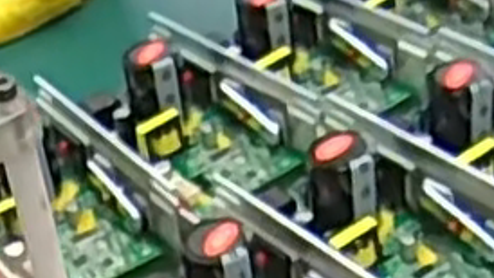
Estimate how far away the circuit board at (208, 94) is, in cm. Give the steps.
Edges: (122, 68), (316, 138)
True size ≈ 10.3 cm
Size in pixels = √((316 − 122)² + (138 − 68)²) = 206 px
Focal length ≈ 1150 px
Depth = focal length × true size / size in pixels = 1150 × 10.3 / 206 = 57.5 cm
